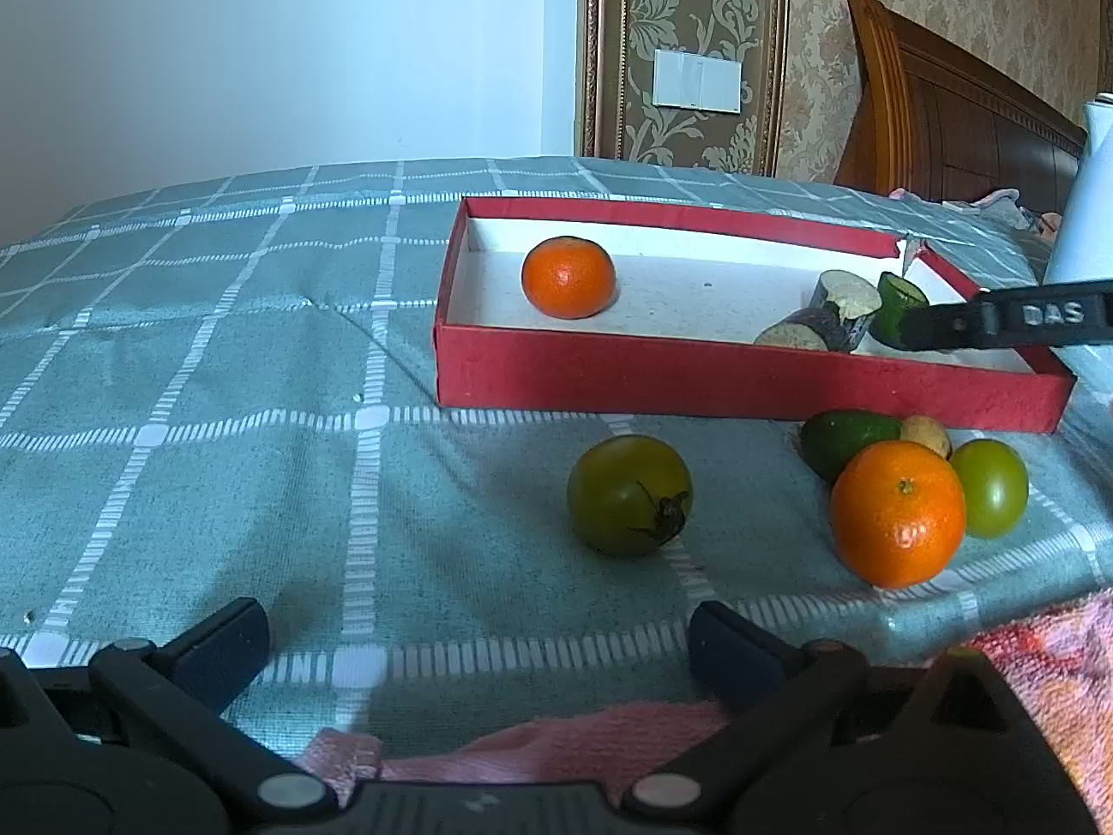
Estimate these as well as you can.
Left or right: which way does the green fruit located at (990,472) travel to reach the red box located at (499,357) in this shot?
Left.

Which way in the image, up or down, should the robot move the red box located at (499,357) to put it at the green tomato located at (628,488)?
Down.

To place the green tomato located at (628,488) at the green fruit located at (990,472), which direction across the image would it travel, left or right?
Right.

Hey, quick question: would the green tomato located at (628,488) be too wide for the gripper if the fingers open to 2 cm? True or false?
True.

